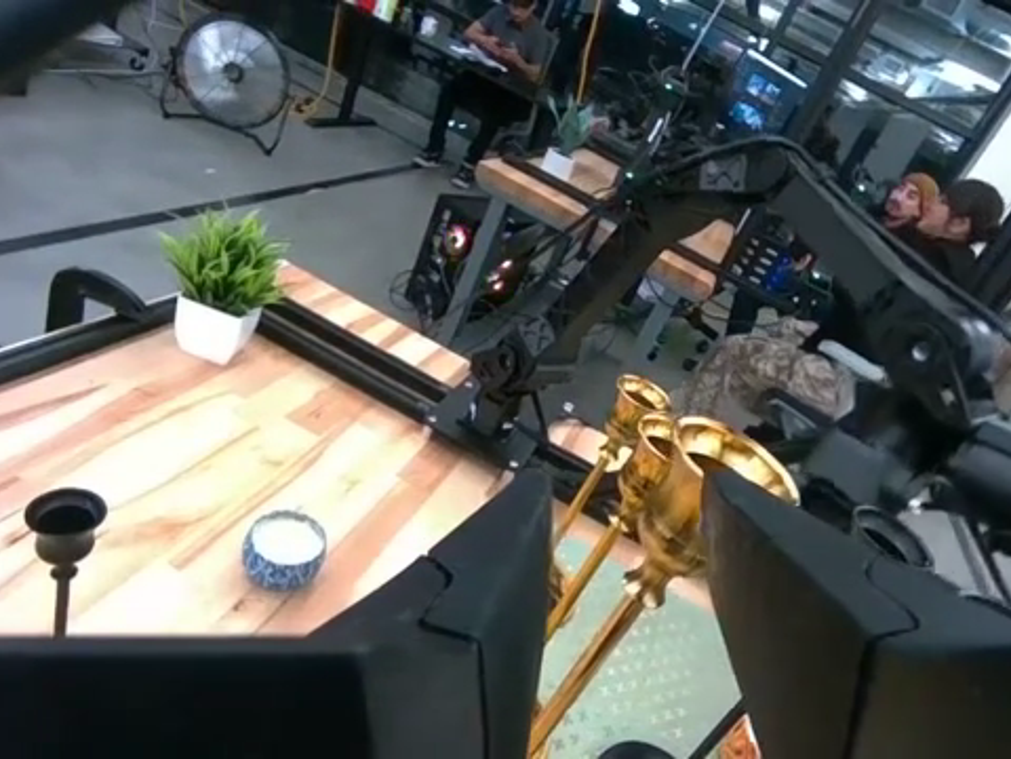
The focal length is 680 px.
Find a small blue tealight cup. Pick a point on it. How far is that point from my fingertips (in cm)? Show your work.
Where the fingertips would meet: at (632, 505), depth ≈ 11.0 cm
Small blue tealight cup: at (285, 536), depth ≈ 56.6 cm
Ahead = object depth - fingertip depth = 56.6 - 11.0 = 45.6 cm
Right of the fingertips ≈ -24.7 cm
Down from the fingertips ≈ 10.7 cm
Straight-line distance = √(ahead² + right² + down²) = √(45.6² + (-24.7)² + 10.7²) = 53.0 cm
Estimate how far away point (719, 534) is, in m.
0.096
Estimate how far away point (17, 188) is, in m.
2.739
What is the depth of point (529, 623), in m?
0.081
